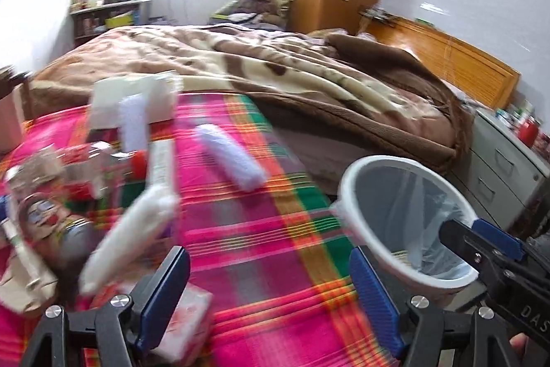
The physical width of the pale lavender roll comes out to 3.3 cm.
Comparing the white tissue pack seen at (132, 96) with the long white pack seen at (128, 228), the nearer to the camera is the long white pack.
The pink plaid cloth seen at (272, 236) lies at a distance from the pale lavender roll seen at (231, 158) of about 9.5 cm.
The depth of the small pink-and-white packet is 13.1 cm.
